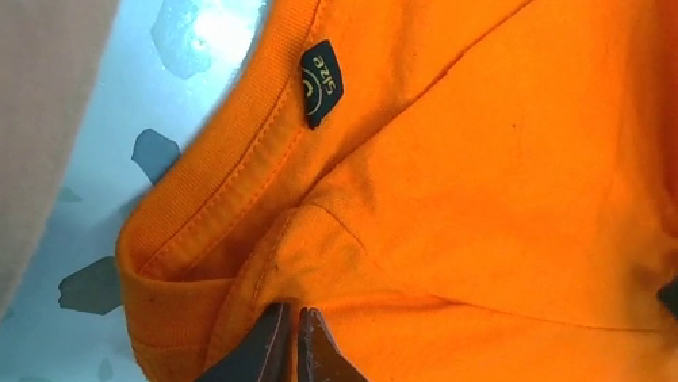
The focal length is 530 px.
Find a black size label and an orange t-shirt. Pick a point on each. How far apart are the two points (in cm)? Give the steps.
Black size label: pixel (322, 76), depth ≈ 13.2 cm
Orange t-shirt: pixel (527, 156), depth ≈ 17.1 cm
Offset in the image plane ≈ 6.8 cm
Depth offset = 17.1 − 13.2 = 3.9 cm
Straight-line distance = √(offset in the image plane² + depth offset²) = √(6.8² + 3.9²) = 7.8 cm
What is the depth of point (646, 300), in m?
0.209
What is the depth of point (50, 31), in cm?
11.7
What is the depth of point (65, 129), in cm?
12.7
